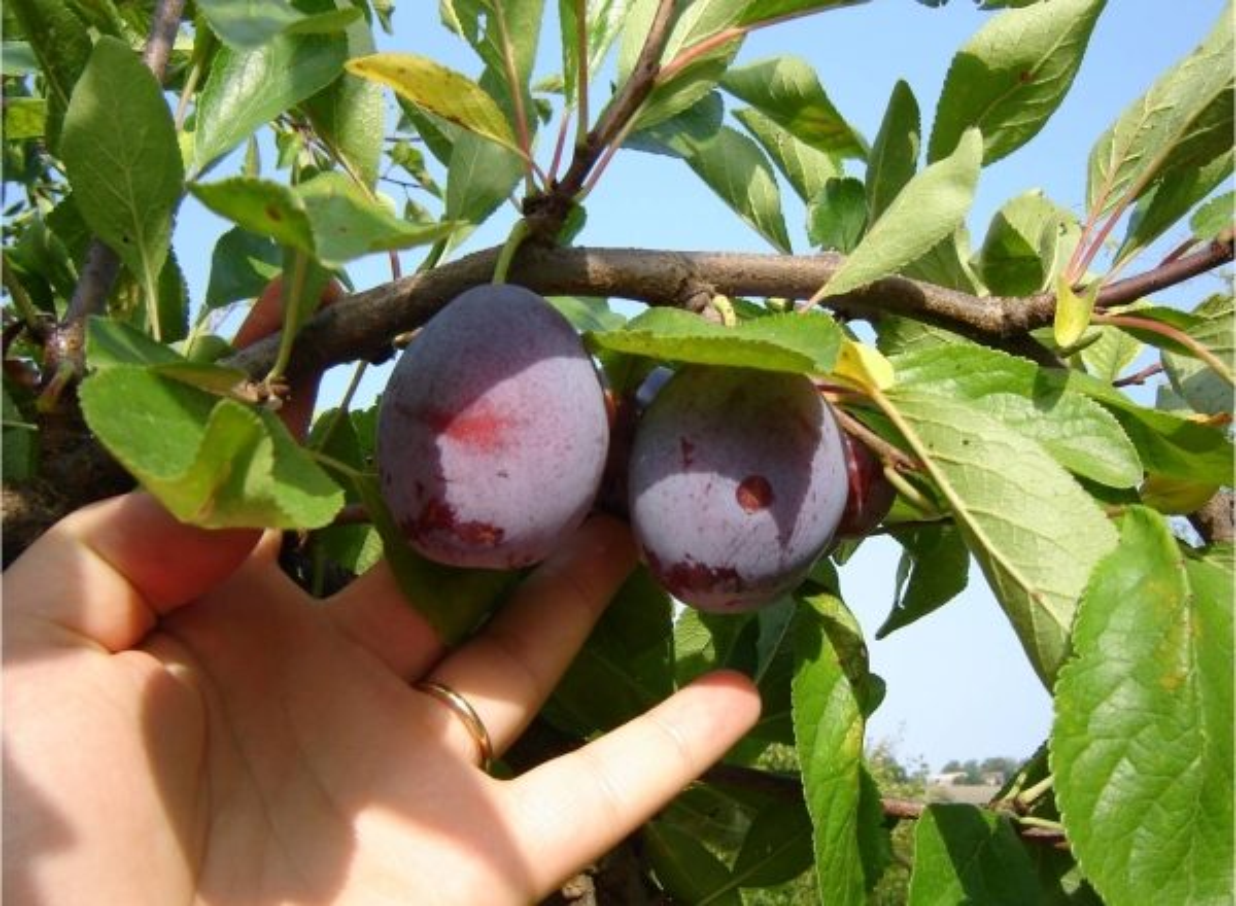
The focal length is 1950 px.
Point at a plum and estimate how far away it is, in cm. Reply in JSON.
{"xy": [493, 431], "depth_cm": 32.8}
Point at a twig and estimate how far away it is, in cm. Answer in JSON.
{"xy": [649, 287], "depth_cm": 36.0}
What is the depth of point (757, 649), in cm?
43.4
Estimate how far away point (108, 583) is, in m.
0.341
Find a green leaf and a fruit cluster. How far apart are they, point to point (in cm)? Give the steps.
Green leaf: pixel (1010, 515), depth ~ 34.3 cm
Fruit cluster: pixel (559, 454), depth ~ 33.2 cm
Offset in the image plane ~ 8.0 cm
Depth offset = 34.3 - 33.2 = 1.1 cm
Total distance = sqrt(offset in the image plane**2 + depth offset**2) = sqrt(8.0**2 + 1.1**2) = 8.1 cm
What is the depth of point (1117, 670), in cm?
33.1
